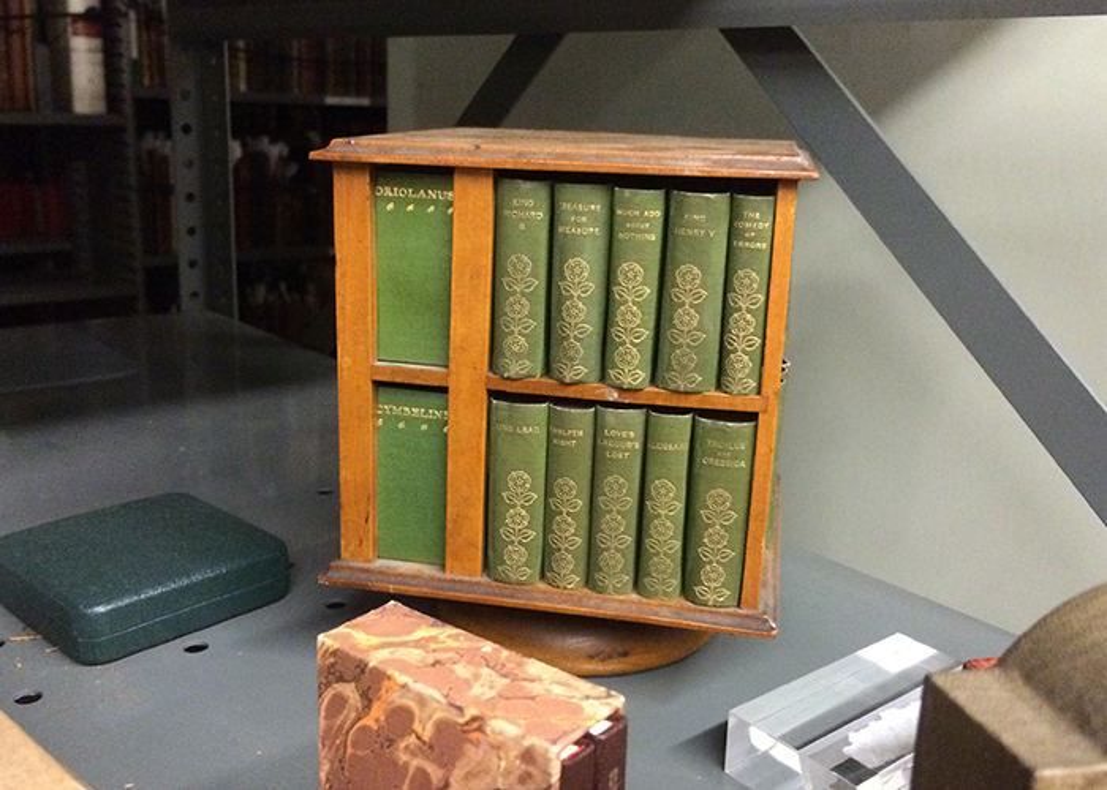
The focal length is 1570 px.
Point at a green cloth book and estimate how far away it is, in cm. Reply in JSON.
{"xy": [633, 286], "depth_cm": 41.5}
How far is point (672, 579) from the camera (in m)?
0.432
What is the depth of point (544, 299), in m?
0.422
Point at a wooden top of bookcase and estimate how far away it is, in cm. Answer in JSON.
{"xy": [578, 152], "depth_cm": 40.8}
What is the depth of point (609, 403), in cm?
42.6
